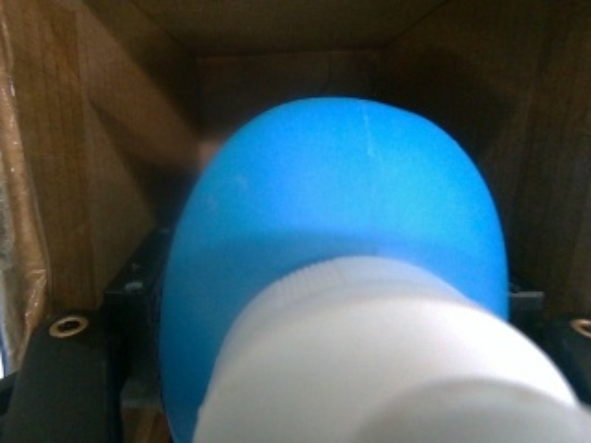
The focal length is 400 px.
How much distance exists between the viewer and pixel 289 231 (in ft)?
0.25

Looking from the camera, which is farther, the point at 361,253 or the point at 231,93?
the point at 231,93

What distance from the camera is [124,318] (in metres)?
0.08

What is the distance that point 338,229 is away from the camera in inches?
2.99

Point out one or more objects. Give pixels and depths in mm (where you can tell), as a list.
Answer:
- blue rounded bottle [333,213]: 76 mm
- white cap [386,351]

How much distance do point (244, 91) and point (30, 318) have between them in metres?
0.16

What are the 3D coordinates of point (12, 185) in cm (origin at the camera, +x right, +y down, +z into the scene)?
(-5.5, -0.7, 7.3)

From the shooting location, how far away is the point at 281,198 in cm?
7.6

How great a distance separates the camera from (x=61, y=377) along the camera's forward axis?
0.07 meters

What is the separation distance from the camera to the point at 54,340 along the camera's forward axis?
7.2cm

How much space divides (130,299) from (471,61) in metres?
0.12

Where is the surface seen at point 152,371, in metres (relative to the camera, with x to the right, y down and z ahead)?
(-0.031, 0.033, 0.085)

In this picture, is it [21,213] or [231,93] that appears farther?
[231,93]

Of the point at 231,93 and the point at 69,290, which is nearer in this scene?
the point at 69,290

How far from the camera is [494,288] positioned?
89 millimetres

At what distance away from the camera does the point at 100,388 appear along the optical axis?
0.06 meters

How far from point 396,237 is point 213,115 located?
0.16 metres

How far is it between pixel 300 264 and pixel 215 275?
1.7 cm
